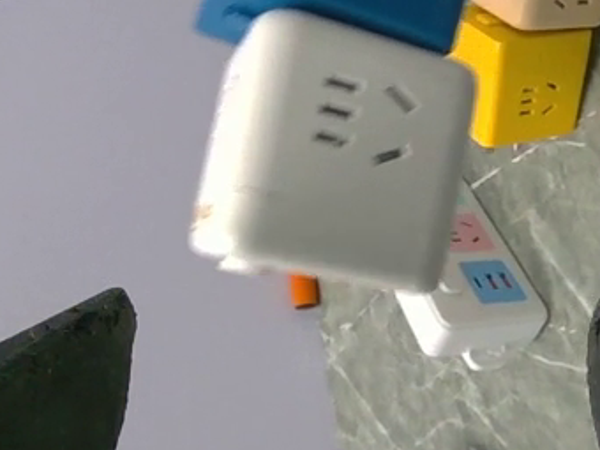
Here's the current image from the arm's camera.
> Give the pixel coordinates of a white plug.
(337, 149)
